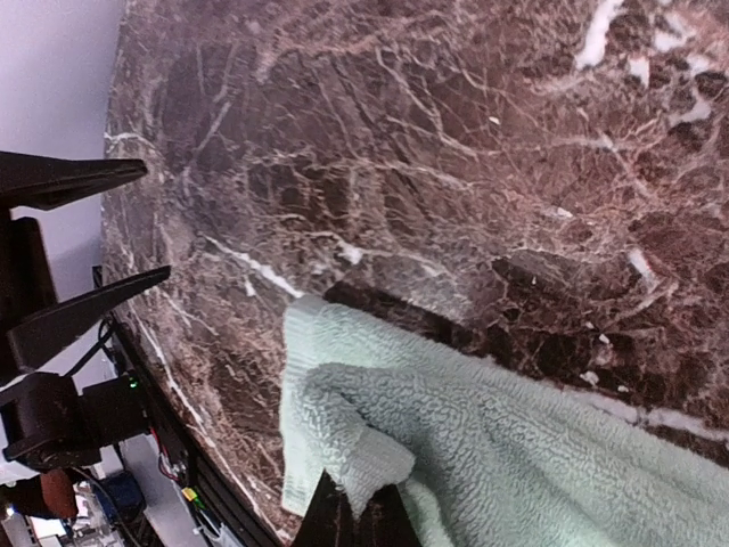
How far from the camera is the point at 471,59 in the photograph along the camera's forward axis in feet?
0.321

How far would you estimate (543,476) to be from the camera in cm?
8.6

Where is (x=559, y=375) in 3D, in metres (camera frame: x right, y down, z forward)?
(0.058, 0.028, 0.097)

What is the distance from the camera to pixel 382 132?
0.403 ft

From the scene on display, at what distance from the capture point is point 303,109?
14.5 cm

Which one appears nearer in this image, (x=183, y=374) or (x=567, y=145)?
(x=567, y=145)

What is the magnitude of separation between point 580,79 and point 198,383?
0.275m

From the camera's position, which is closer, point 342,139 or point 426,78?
point 426,78

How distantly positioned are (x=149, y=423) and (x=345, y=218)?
0.320 metres

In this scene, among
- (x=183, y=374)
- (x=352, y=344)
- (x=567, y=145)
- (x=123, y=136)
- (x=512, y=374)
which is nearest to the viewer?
(x=567, y=145)

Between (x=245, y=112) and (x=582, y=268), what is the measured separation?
0.156m

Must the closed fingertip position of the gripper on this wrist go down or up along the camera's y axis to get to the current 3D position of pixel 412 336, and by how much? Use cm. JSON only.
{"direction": "up", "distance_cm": 3.2}

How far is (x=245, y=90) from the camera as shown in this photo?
167mm

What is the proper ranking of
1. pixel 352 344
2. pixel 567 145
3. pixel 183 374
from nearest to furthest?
pixel 567 145, pixel 352 344, pixel 183 374

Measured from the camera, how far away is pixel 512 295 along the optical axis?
0.340 ft

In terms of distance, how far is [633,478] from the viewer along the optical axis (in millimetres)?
72

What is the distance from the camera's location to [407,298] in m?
0.128

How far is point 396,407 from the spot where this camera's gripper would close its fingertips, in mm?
21

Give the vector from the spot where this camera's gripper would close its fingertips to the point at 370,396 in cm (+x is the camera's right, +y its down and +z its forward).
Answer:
(0.4, -2.1, 0.2)

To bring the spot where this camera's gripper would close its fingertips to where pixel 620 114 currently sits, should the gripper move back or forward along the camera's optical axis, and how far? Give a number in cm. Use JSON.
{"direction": "back", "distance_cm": 1.9}

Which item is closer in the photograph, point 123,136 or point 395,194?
point 395,194

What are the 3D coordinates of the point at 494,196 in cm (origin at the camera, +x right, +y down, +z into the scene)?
(3.9, -2.2, 10.2)

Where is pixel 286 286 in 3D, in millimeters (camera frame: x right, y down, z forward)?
(-29, 5, 168)

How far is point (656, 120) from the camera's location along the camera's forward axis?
0.227 ft

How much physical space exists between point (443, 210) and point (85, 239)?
49.8cm

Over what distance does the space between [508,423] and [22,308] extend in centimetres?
21.1

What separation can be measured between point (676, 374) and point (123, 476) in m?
0.759
